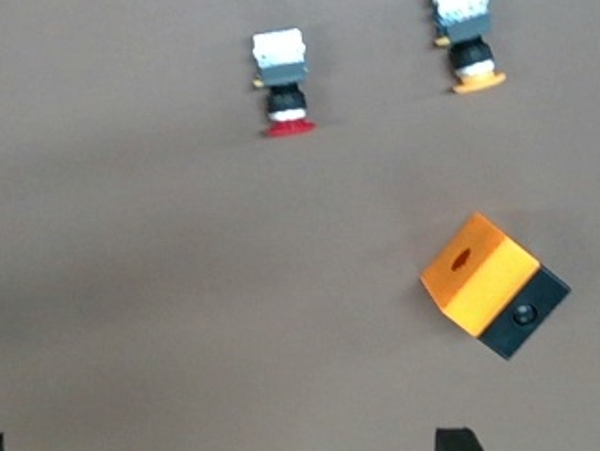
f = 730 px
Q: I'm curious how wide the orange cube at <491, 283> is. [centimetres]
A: That'd be about 9 cm.
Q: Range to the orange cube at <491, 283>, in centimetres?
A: I'd estimate 52 cm.
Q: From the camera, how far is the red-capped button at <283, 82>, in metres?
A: Looks like 0.54 m.
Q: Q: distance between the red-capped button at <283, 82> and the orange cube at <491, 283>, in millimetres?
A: roughly 208 mm
